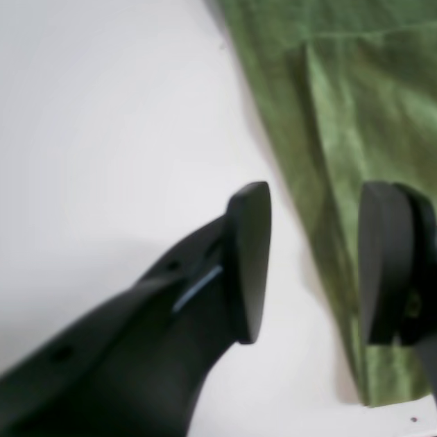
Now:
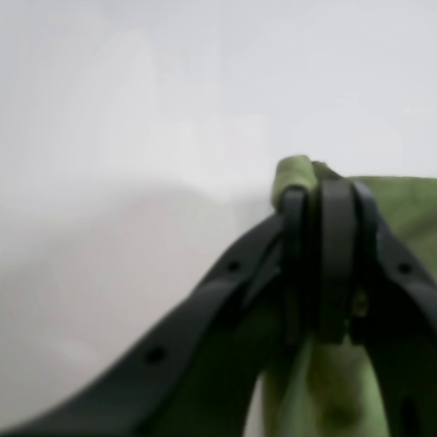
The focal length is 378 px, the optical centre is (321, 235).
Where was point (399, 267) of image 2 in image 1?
on the gripper
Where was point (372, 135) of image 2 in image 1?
out of view
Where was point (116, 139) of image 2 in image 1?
out of view
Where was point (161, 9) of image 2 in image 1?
out of view
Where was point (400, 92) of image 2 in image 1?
out of view
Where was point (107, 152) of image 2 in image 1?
out of view
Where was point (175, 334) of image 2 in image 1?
on the gripper
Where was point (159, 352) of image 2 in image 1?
on the gripper
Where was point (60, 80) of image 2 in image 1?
out of view
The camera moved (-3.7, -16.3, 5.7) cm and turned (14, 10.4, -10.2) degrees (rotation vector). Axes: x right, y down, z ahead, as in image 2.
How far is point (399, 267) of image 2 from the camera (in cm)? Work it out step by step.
Same point in image 1: it moves with the camera, so can't triangulate
Estimated depth ≈ 8.8 cm
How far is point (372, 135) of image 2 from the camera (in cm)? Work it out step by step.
Same point in image 1: out of view, so can't triangulate
Estimated depth ≈ 17.3 cm
